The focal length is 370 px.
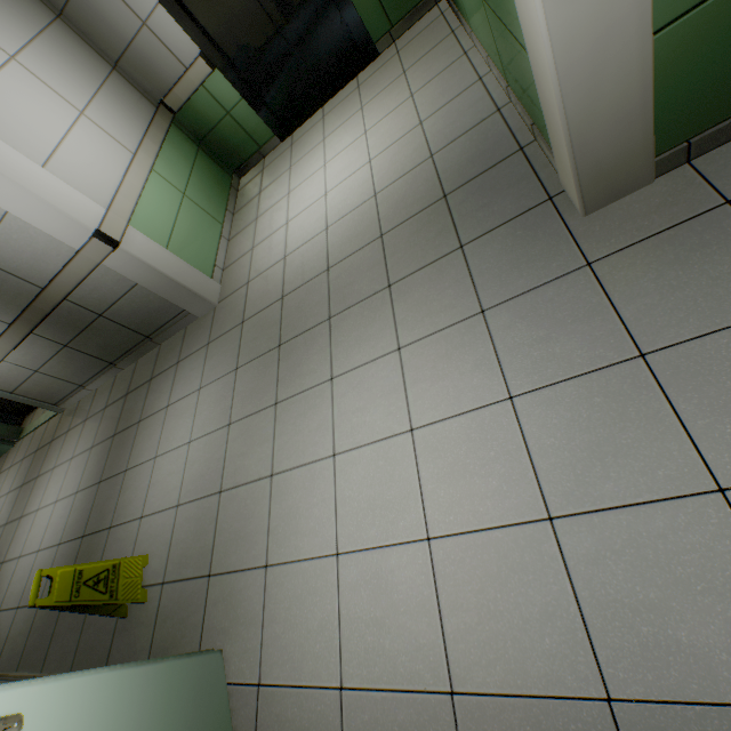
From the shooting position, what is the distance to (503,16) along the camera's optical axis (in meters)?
1.69

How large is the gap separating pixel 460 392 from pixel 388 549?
0.80 m

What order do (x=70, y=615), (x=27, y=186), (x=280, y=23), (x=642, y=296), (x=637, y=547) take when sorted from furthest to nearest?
1. (x=280, y=23)
2. (x=70, y=615)
3. (x=27, y=186)
4. (x=642, y=296)
5. (x=637, y=547)

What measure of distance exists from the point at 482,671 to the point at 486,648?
0.23 feet

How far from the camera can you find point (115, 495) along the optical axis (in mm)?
3373

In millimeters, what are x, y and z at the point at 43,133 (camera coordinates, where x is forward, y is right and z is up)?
(2941, -2588, 1871)

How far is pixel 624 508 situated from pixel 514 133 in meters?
2.20

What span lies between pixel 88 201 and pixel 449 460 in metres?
3.48

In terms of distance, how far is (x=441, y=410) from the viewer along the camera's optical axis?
179cm

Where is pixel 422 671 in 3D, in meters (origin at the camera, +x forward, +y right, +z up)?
(1.38, 0.21, -1.16)

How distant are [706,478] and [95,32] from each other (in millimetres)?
5875

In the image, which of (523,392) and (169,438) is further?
(169,438)

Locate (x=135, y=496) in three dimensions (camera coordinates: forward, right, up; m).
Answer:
(3.16, -1.99, -1.13)

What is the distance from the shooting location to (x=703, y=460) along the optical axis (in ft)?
3.84

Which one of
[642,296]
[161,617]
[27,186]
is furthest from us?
[27,186]

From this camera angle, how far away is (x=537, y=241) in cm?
186

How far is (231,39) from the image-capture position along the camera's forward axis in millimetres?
3885

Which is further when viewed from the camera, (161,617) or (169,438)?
(169,438)

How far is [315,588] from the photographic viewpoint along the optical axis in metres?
1.78

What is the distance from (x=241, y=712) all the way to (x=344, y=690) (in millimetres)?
634

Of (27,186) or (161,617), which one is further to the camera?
(27,186)

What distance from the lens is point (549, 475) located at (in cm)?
140

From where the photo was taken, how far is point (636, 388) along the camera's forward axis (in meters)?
1.35
